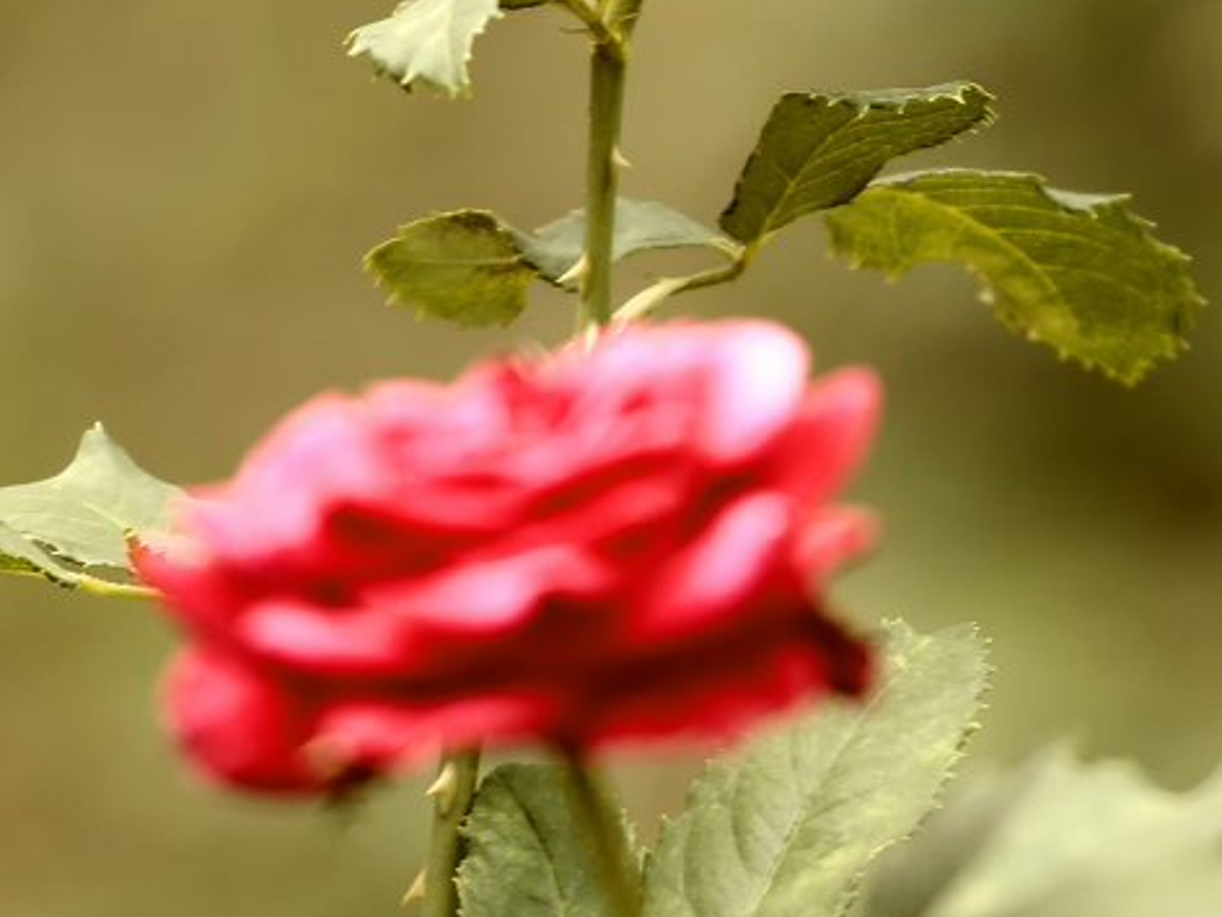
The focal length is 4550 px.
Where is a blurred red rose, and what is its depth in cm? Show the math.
Pixel: (521, 560)
Edge pixels: (179, 651), (863, 452)
Span in the image = sqrt((863 - 179)**2 + (651 - 452)**2) = 712 px
Physical span ~ 6.9 cm
Depth = focal length * physical span / span in the image = 4550 * 6.9 / 712 = 44.1 cm
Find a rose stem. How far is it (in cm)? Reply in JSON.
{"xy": [614, 73], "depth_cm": 58.1}
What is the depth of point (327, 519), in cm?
44.3
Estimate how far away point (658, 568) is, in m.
0.436
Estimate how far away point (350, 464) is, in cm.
44.4
